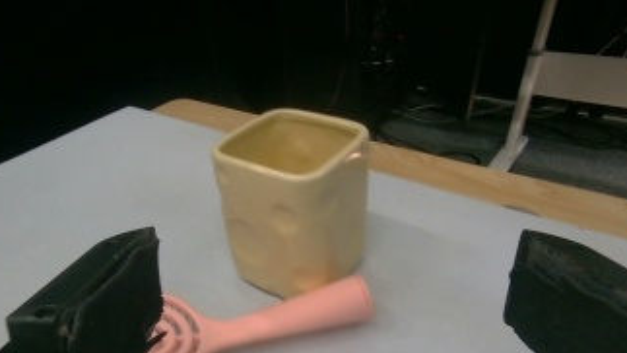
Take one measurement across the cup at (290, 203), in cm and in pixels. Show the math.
Real size ≈ 9.7 cm
Edges: (222, 203), (365, 203)
Size in the image = 365 - 222 = 143 px
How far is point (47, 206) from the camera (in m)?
0.434
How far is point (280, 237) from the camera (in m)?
0.260
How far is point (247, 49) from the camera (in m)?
1.323
